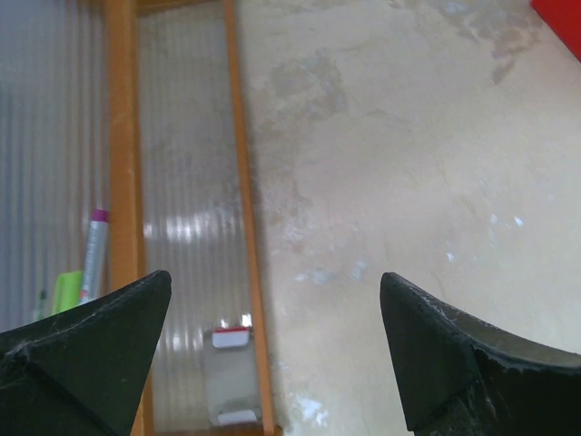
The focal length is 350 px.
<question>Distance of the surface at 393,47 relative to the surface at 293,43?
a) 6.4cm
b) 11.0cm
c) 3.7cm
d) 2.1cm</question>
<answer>b</answer>
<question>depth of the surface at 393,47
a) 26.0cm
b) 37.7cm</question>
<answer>b</answer>
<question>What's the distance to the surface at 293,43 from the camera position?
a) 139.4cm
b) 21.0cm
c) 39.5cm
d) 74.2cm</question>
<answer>c</answer>
